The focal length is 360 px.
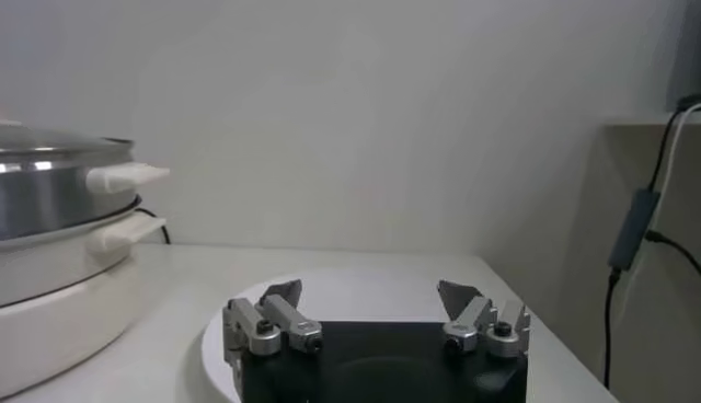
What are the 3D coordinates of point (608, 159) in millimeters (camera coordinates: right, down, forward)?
(491, -85, 687)

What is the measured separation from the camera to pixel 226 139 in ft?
2.222

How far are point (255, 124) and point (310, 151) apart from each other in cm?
11.3

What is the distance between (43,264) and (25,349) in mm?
75

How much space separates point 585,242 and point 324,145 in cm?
56.2

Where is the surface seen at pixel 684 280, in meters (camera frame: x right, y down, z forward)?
(0.623, 0.147, 0.673)

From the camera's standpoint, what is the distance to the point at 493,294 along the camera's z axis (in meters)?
0.557

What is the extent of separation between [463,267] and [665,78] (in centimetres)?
50.9

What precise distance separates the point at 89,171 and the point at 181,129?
35.6 cm

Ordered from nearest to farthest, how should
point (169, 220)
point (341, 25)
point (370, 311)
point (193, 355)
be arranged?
point (193, 355)
point (370, 311)
point (341, 25)
point (169, 220)

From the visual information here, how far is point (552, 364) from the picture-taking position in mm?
393

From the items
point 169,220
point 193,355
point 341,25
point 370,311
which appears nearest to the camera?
point 193,355

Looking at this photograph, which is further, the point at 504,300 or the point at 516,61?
the point at 516,61

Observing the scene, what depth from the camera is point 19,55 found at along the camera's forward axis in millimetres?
654

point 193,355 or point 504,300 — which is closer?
point 193,355

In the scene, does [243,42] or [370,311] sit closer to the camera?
[370,311]

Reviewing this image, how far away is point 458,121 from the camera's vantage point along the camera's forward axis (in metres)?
0.669

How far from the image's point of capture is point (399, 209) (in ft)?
2.316

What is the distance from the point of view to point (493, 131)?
2.211 ft

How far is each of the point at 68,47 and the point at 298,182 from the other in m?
0.482

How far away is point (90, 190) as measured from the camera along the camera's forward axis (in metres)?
0.343

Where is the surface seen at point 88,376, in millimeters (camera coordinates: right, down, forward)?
(-263, 171, 351)

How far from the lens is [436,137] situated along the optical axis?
0.675 metres
